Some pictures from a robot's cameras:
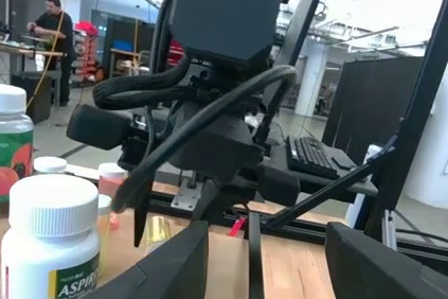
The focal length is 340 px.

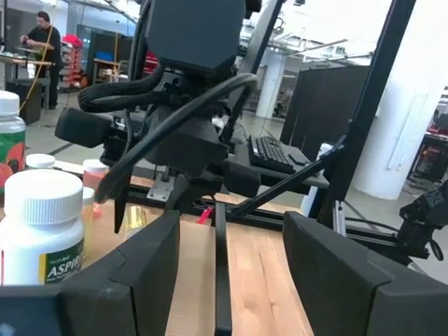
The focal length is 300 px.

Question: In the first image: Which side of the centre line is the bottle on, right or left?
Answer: left

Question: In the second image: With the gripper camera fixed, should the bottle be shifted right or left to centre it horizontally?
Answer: right

